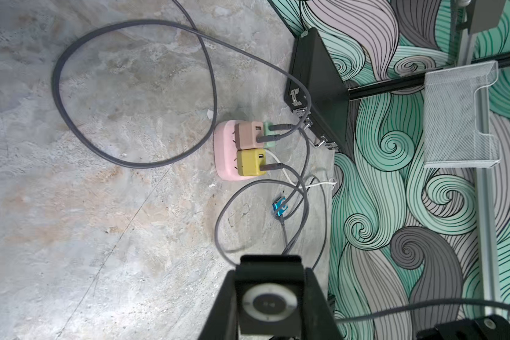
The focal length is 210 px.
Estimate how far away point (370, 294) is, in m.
0.68
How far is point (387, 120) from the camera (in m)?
0.76
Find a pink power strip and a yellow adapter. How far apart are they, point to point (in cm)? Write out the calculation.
Pink power strip: pixel (225, 149), depth ≈ 33.4 cm
Yellow adapter: pixel (250, 157), depth ≈ 33.1 cm
Gap across the image ≈ 4.2 cm
Depth gap = 33.4 − 33.1 = 0.3 cm
Total distance = √(gap across the image² + depth gap²) = √(4.2² + 0.3²) = 4.2 cm
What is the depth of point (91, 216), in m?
0.22
